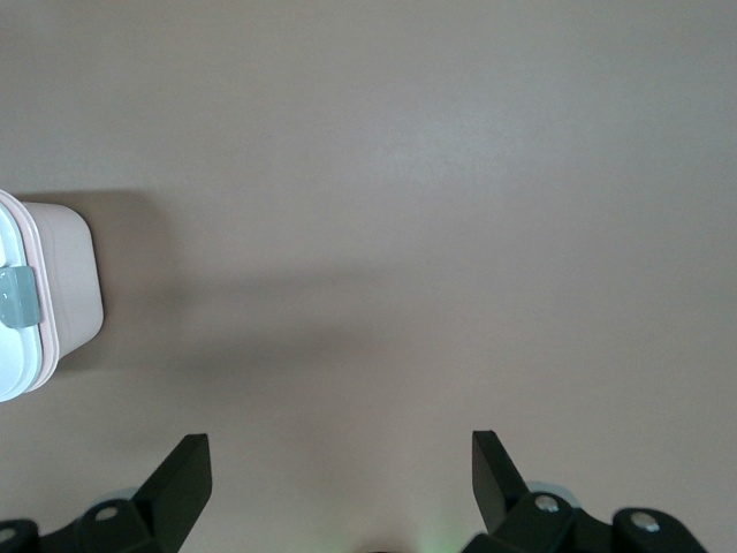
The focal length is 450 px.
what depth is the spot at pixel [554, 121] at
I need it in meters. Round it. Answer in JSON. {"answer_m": 0.57}
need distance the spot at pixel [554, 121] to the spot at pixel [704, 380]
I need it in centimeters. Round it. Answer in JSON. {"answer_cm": 42}
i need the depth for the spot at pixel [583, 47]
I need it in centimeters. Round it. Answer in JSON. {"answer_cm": 55}
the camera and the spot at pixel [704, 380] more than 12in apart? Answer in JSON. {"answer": true}
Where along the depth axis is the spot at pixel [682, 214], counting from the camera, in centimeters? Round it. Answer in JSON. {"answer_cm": 58}
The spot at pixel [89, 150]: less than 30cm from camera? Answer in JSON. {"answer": false}
